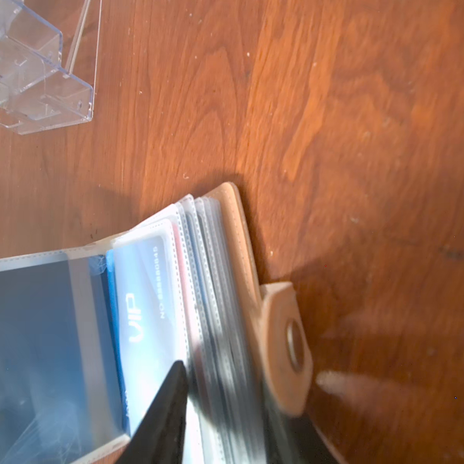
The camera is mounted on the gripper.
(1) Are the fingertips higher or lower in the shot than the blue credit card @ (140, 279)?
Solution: lower
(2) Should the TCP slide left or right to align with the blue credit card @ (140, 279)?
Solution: left
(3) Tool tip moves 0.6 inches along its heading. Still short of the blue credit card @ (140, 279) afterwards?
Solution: yep
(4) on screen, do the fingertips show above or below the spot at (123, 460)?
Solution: above
